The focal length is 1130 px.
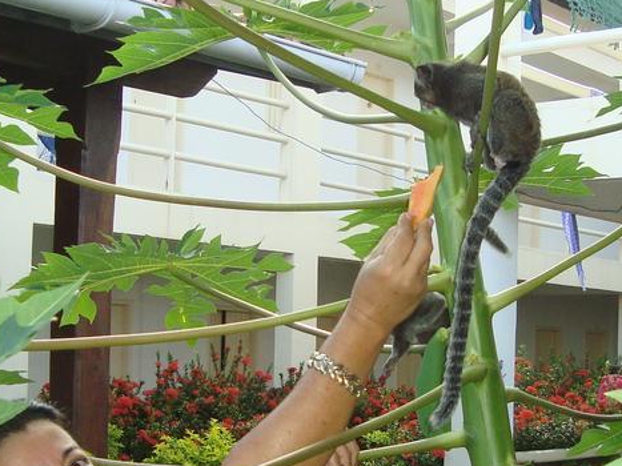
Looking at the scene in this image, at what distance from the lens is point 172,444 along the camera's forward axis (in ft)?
26.2

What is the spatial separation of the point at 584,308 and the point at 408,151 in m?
7.21

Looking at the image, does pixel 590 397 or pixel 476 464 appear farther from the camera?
pixel 590 397

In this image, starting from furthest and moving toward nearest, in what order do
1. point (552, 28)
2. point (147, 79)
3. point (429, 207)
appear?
1. point (552, 28)
2. point (147, 79)
3. point (429, 207)

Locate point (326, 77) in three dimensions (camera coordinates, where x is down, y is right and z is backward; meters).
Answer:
(-0.15, 0.02, -1.09)

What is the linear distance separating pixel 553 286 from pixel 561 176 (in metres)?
14.7

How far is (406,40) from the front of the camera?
1.39m

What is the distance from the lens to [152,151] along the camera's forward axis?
952cm

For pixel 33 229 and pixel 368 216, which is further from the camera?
pixel 33 229

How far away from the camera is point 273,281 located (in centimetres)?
1207

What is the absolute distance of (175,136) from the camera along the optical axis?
32.9 ft

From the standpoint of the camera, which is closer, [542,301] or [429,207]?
[429,207]

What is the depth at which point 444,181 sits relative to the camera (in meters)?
1.34

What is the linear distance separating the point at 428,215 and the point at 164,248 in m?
0.59

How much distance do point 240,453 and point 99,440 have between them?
3.81m

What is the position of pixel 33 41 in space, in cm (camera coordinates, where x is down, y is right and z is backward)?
(-80, -116, -482)

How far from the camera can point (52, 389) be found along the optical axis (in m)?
5.05

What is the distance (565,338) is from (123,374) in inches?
373

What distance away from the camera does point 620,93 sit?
5.36 ft

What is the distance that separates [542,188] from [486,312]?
63cm

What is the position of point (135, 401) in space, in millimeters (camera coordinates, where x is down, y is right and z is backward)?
(1316, -1371, -8746)

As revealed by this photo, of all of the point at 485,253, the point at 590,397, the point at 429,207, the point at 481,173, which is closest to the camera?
the point at 429,207

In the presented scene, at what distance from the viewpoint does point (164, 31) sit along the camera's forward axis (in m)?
1.78
